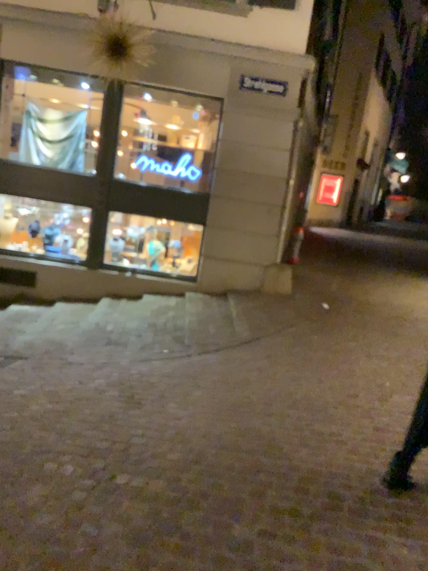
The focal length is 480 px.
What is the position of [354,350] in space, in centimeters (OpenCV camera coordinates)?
(147, 74, 499)

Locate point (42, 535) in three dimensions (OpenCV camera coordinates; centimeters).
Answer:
(-72, 108, 202)

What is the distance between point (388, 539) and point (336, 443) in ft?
2.93

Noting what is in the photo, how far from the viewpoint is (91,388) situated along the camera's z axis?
3.85m

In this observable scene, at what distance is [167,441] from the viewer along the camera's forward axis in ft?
9.59

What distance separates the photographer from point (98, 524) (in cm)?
211

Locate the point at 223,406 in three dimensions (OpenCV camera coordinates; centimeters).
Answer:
(7, 94, 355)

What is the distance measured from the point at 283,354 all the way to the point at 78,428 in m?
2.41

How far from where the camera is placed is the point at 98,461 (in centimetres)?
264

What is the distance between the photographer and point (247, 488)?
95.7 inches

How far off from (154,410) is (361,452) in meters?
1.42

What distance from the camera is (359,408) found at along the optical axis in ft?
11.6

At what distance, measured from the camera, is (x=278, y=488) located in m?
2.44

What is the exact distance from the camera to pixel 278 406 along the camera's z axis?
11.7 ft

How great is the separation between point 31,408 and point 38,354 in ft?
4.95

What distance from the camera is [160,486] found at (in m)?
2.42

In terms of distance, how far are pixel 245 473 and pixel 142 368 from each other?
2036 mm
